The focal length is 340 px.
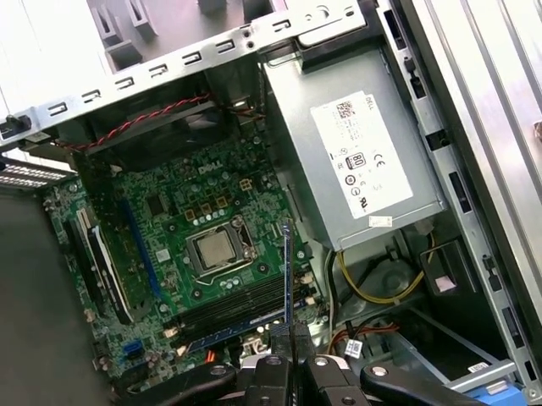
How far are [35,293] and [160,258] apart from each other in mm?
114

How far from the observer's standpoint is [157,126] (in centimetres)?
21.9

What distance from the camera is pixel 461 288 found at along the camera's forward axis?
22.0 centimetres

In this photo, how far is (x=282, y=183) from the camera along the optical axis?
0.368 meters

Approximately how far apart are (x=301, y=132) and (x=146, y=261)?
0.731 feet

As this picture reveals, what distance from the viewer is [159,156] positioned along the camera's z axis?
0.956 ft

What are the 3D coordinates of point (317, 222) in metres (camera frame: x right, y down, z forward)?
(0.036, 0.012, 0.254)

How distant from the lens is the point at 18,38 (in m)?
0.371

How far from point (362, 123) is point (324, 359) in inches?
6.17

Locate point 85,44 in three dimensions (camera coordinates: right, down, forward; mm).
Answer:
(-204, -181, 370)

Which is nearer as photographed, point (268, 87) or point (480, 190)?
point (480, 190)

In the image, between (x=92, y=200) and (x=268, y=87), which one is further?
(x=92, y=200)

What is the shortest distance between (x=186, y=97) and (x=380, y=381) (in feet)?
0.642

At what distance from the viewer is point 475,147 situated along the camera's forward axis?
20.2 centimetres

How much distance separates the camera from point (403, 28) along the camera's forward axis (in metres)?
0.214

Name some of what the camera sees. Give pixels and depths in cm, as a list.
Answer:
- power supply (356, 161): 22.1 cm

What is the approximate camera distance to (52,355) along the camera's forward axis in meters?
0.296

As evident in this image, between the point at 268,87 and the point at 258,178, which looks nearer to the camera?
the point at 268,87
